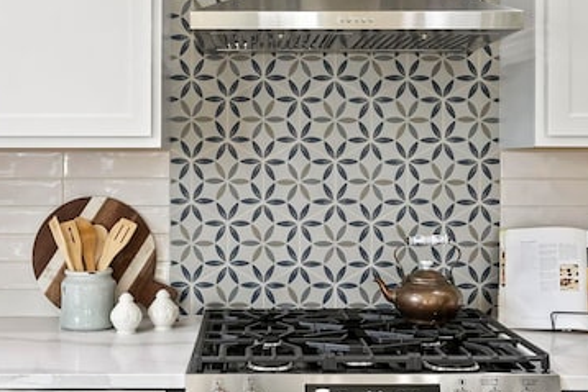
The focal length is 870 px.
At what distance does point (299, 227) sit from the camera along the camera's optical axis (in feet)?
8.23

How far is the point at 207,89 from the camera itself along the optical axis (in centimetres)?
248

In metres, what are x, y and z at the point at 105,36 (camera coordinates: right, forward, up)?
(-0.46, 2.08, 0.39)

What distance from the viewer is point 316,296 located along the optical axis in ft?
8.26

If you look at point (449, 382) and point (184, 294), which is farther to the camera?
point (184, 294)

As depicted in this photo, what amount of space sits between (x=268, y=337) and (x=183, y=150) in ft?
2.14

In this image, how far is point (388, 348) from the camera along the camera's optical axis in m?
2.03

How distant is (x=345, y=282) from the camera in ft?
8.27

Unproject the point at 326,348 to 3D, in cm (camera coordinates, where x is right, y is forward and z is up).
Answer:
(7, 200, -35)

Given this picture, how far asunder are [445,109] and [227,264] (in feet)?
2.54

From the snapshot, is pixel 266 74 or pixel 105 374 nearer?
pixel 105 374

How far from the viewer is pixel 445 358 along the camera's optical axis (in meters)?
1.90

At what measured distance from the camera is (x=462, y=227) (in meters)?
2.54

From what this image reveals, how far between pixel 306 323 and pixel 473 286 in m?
0.55

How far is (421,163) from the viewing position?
253 centimetres

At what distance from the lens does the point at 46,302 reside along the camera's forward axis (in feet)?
8.12

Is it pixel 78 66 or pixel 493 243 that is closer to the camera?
pixel 78 66

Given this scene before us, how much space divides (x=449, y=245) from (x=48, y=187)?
1167mm

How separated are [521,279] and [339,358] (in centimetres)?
73

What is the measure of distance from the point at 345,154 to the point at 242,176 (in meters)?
0.30

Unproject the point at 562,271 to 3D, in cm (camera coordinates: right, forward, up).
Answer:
(71, 236, -20)
